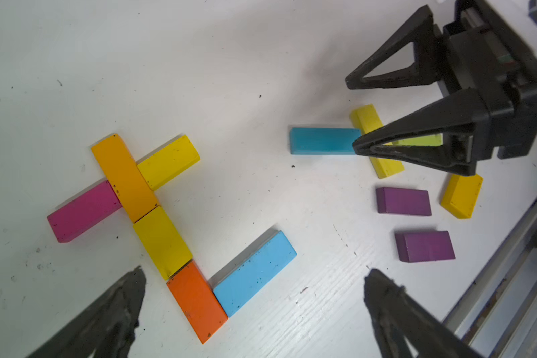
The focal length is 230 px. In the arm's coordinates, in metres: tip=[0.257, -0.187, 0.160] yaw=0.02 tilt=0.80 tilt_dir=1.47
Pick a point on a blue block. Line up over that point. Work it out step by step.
Blue block: at (245, 281)
Going straight down, the gripper lands at: (236, 253)
Gap right in the picture ≈ 0.009 m
Gap up in the picture ≈ -0.023 m
Picture right, in the arm's axes = (cos(yaw), sin(yaw)) = (cos(0.02), sin(0.02)) = (1.000, 0.020)
Picture up, in the arm's axes = (-sin(yaw), cos(yaw)) = (-0.020, 1.000)
Move = gap right · picture right + gap up · picture up = 0.009 · (1.000, 0.020) + (-0.023) · (-0.020, 1.000) = (0.009, -0.023) m
Target = tip + move = (0.257, -0.187) + (0.009, -0.023) = (0.266, -0.210) m
Length of the move = √(0.009² + (-0.023)²) = 0.025 m
Lined up to begin with (within 0.02 m)? 0.025 ≥ 0.02, so no
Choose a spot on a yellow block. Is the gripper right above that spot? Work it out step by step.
Yellow block: at (166, 248)
Going straight down, the gripper lands at: (236, 253)
Gap right in the picture ≈ -0.069 m
Gap up in the picture ≈ 0.006 m
Picture right, in the arm's axes = (cos(yaw), sin(yaw)) = (cos(0.02), sin(0.02)) = (1.000, 0.020)
Picture up, in the arm's axes = (-sin(yaw), cos(yaw)) = (-0.020, 1.000)
Move = gap right · picture right + gap up · picture up = -0.069 · (1.000, 0.020) + 0.006 · (-0.020, 1.000) = (-0.069, 0.005) m
Target = tip + move = (0.257, -0.187) + (-0.069, 0.005) = (0.188, -0.182) m
Length of the move = √((-0.069)² + 0.005²) = 0.069 m
Lined up (within 0.02 m)? 0.069 ≥ 0.02, so no
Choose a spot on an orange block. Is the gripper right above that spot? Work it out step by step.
Orange block: at (189, 287)
Going straight down, the gripper lands at: (236, 253)
Gap right in the picture ≈ -0.045 m
Gap up in the picture ≈ -0.027 m
Picture right, in the arm's axes = (cos(yaw), sin(yaw)) = (cos(0.02), sin(0.02)) = (1.000, 0.020)
Picture up, in the arm's axes = (-sin(yaw), cos(yaw)) = (-0.020, 1.000)
Move = gap right · picture right + gap up · picture up = -0.045 · (1.000, 0.020) + (-0.027) · (-0.020, 1.000) = (-0.044, -0.028) m
Target = tip + move = (0.257, -0.187) + (-0.044, -0.028) = (0.213, -0.215) m
Length of the move = √((-0.044)² + (-0.028)²) = 0.052 m
Lined up (within 0.02 m)? 0.052 ≥ 0.02, so no
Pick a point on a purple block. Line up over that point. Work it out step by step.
Purple block: at (422, 246)
Going straight down, the gripper lands at: (236, 253)
Gap right in the picture ≈ 0.208 m
Gap up in the picture ≈ 0.005 m
Picture right, in the arm's axes = (cos(yaw), sin(yaw)) = (cos(0.02), sin(0.02)) = (1.000, 0.020)
Picture up, in the arm's axes = (-sin(yaw), cos(yaw)) = (-0.020, 1.000)
Move = gap right · picture right + gap up · picture up = 0.208 · (1.000, 0.020) + 0.005 · (-0.020, 1.000) = (0.208, 0.009) m
Target = tip + move = (0.257, -0.187) + (0.208, 0.009) = (0.465, -0.178) m
Length of the move = √(0.208² + 0.009²) = 0.208 m
Lined up to begin with (within 0.02 m)? 0.208 ≥ 0.02, so no
